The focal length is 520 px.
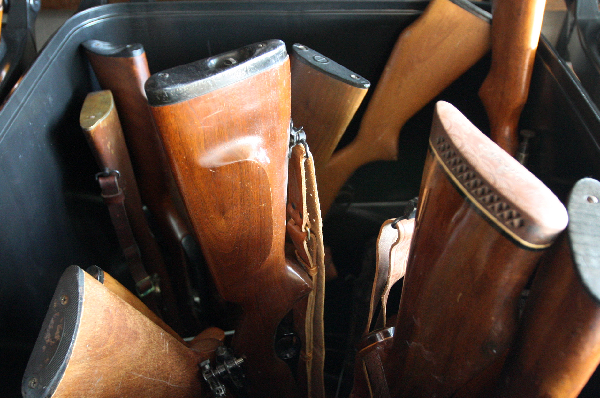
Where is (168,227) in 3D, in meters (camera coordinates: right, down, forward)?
(-0.23, 0.05, 0.89)

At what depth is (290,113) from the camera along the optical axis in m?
0.63

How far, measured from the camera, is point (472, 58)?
0.87 m

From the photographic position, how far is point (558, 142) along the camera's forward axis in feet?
2.38

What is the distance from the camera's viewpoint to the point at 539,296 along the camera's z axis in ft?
1.31

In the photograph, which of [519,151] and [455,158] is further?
[519,151]

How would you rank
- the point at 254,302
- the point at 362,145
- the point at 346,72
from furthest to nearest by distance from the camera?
the point at 362,145 > the point at 346,72 > the point at 254,302

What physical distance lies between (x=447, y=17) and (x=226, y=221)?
0.52 m

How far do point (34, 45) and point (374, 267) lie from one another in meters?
0.66

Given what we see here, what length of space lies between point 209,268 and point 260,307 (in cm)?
8

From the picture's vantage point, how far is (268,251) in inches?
24.2

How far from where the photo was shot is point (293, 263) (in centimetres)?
66

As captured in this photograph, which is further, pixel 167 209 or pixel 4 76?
pixel 167 209

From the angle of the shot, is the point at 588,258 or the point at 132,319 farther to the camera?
the point at 132,319

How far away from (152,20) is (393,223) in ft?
1.75

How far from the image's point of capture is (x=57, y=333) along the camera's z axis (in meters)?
0.44

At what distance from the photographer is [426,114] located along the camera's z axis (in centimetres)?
96

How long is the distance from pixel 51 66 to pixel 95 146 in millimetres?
128

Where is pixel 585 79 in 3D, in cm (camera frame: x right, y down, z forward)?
(40, -16, 76)

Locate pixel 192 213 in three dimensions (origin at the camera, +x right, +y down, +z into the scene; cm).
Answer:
(-12, 2, 57)

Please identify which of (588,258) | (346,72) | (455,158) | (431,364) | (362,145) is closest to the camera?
(588,258)

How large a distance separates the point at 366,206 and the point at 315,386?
0.42m

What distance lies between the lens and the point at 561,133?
72cm
